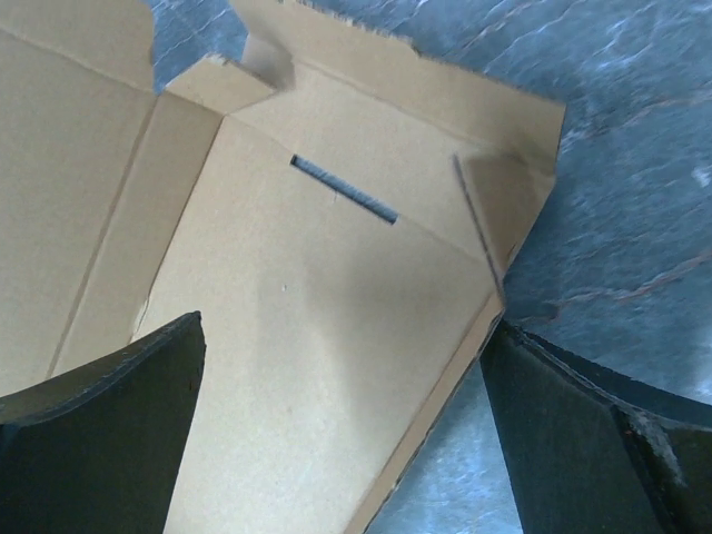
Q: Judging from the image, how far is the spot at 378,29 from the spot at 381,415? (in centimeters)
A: about 13.5cm
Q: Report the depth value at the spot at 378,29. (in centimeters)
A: about 16.5cm
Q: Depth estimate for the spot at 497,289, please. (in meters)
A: about 0.151m
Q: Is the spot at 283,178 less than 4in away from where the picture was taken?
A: nope
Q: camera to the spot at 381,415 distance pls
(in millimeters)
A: about 173mm
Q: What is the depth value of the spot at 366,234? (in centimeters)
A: about 16.9cm
